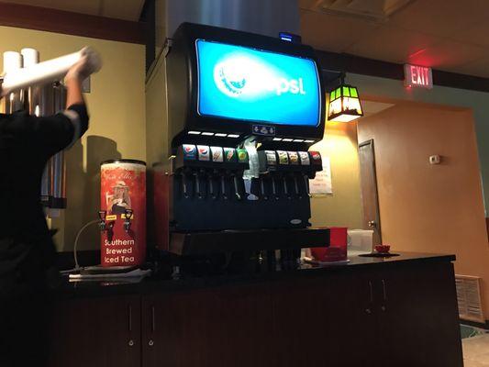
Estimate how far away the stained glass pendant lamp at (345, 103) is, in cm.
271.5
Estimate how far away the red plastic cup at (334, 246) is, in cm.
189.8
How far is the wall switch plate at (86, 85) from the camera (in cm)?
219.9
